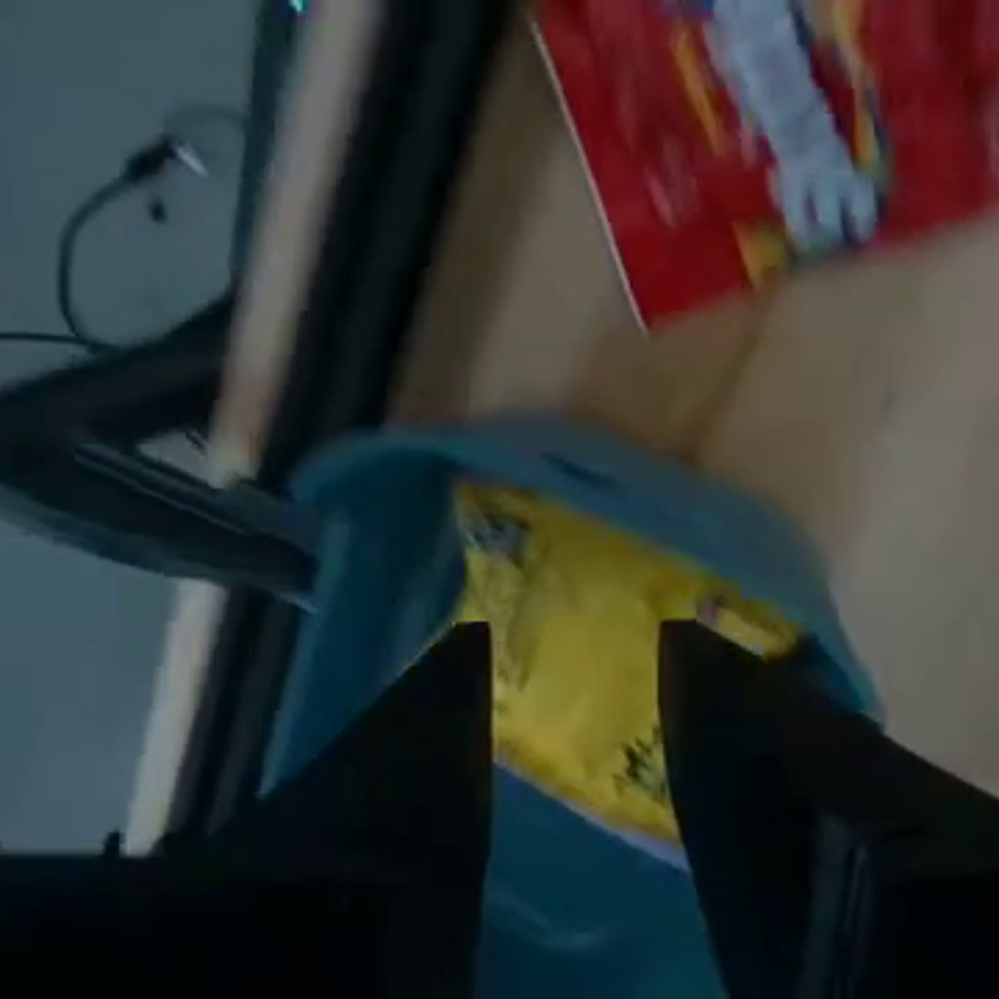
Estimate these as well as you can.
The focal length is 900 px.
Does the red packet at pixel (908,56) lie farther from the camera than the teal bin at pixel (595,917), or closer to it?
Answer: closer
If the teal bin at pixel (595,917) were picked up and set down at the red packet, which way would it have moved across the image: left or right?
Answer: right
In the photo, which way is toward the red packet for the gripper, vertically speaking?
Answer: up
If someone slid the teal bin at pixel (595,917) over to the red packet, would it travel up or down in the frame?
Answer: up
